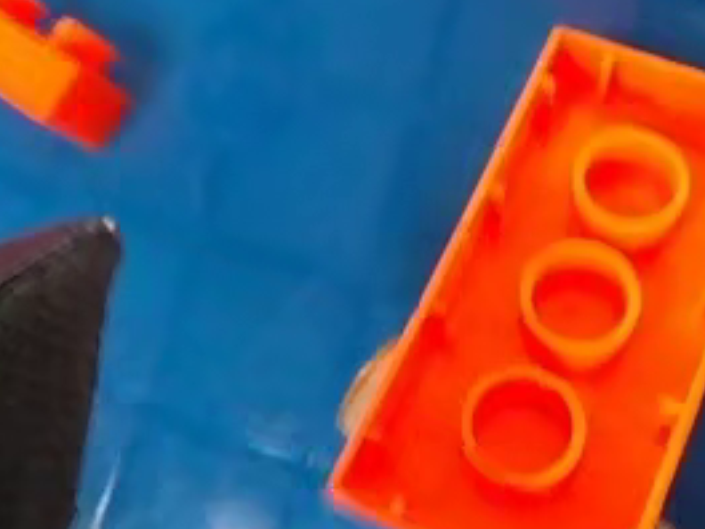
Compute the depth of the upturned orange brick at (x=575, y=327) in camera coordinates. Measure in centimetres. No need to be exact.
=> Approximately 12 cm.
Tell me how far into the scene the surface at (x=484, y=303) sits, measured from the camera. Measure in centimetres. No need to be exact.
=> Approximately 12 cm.
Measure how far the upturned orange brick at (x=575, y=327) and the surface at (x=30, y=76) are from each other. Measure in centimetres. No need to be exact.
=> Approximately 9 cm.
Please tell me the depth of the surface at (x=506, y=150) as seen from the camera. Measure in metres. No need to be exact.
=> Approximately 0.12 m.
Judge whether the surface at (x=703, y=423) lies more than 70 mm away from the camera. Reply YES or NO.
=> YES.
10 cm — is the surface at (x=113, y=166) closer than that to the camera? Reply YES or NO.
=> NO.
